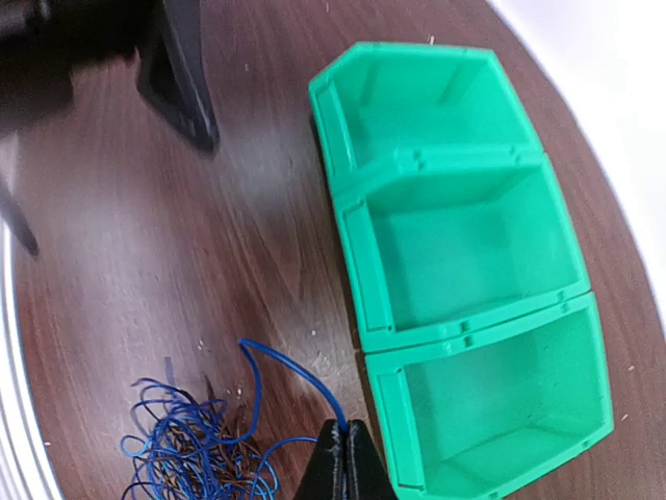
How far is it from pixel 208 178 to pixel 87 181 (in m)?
0.128

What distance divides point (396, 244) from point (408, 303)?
51mm

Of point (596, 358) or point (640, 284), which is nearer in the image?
point (596, 358)

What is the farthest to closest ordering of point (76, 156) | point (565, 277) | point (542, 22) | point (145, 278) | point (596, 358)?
point (542, 22) > point (76, 156) > point (145, 278) > point (565, 277) > point (596, 358)

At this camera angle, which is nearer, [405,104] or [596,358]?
[596,358]

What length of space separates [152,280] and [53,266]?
0.360 feet

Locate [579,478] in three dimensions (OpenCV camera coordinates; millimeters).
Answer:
(256, 245, 258)

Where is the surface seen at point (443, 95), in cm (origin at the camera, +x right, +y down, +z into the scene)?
(11.1, -16.0, 33.7)

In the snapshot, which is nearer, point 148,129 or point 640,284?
point 148,129

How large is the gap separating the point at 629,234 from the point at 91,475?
647 mm

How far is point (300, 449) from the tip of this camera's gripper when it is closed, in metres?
0.185

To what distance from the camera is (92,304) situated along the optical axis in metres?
0.250

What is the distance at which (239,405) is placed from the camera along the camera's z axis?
0.247 metres

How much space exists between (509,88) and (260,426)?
0.360 meters

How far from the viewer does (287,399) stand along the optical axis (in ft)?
0.834

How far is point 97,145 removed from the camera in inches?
11.47

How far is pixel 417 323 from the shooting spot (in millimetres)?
283

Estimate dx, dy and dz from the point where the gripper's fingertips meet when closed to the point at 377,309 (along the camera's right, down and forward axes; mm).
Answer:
(26, -12, 150)

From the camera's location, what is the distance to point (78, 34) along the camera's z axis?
10.2 centimetres

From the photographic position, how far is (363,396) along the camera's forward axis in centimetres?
26.3

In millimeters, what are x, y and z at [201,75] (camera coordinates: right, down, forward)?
(-58, -73, 131)

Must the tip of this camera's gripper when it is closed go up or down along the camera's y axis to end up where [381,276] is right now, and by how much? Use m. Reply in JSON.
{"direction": "up", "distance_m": 0.035}

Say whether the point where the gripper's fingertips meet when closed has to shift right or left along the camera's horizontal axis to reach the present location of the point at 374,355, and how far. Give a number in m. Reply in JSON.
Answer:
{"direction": "right", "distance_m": 0.023}

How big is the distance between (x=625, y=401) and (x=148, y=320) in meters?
0.506

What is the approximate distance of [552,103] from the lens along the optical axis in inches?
15.57

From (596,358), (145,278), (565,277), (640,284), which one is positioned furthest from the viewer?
(640,284)

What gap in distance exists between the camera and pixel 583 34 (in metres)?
0.353
